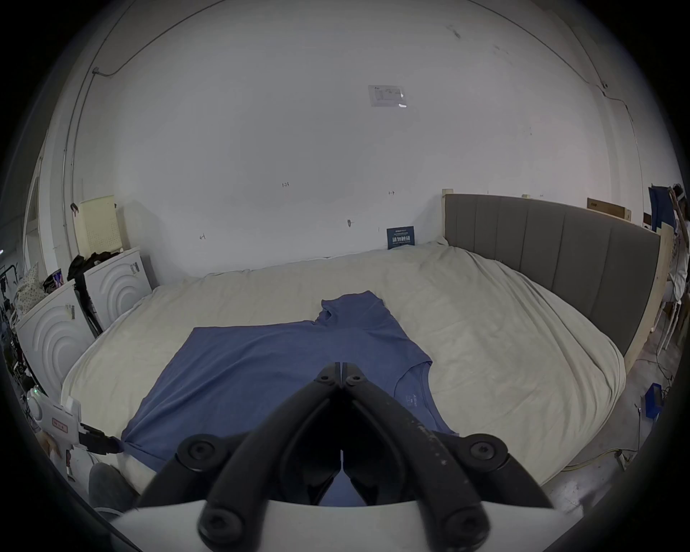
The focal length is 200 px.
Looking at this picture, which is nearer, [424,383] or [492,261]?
[424,383]

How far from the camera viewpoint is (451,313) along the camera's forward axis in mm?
494

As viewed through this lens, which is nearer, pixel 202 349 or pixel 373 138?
pixel 202 349

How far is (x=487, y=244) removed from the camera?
0.726m

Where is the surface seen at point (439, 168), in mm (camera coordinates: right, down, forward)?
(587, -677, 1074)

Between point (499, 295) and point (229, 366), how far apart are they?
756 mm

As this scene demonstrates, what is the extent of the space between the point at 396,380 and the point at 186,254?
1.514 metres

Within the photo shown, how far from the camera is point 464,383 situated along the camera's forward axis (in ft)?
0.986

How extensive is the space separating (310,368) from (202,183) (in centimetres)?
129.6

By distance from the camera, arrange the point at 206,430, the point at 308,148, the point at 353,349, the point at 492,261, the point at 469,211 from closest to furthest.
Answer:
the point at 206,430
the point at 353,349
the point at 492,261
the point at 469,211
the point at 308,148

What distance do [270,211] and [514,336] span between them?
4.090 ft

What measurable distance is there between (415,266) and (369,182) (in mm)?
597

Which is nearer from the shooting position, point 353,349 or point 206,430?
point 206,430

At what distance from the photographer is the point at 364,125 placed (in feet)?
3.182

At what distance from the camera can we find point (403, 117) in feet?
3.127

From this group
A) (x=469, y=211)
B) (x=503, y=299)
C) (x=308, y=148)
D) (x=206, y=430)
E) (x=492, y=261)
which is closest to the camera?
(x=206, y=430)

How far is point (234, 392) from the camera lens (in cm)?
33.5

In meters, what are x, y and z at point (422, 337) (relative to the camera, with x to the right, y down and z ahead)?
(0.177, 0.140, 0.438)

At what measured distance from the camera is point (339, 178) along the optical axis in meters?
1.079

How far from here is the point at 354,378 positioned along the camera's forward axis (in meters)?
0.089

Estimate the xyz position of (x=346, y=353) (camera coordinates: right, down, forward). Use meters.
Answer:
(0.003, 0.168, 0.428)

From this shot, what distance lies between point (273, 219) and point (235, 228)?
26.2 cm

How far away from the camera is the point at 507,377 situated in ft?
0.906
